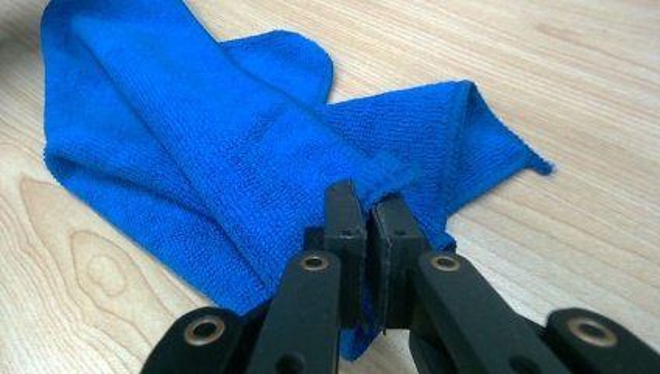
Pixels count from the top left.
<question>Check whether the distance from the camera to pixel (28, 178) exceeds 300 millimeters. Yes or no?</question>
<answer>No</answer>
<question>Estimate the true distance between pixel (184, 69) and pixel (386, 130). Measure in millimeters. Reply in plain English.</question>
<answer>Close to 120 millimeters.</answer>
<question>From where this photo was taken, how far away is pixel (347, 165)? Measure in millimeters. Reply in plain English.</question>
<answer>It's 120 millimeters away.</answer>
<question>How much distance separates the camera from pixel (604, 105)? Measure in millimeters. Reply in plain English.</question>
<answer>That's 147 millimeters.</answer>
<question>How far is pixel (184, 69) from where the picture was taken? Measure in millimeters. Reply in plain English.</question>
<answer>Somewhere near 184 millimeters.</answer>
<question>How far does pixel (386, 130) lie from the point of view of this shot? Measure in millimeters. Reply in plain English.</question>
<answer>I'd say 136 millimeters.</answer>
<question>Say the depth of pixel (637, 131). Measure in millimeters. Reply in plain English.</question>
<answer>Its depth is about 139 millimeters.</answer>
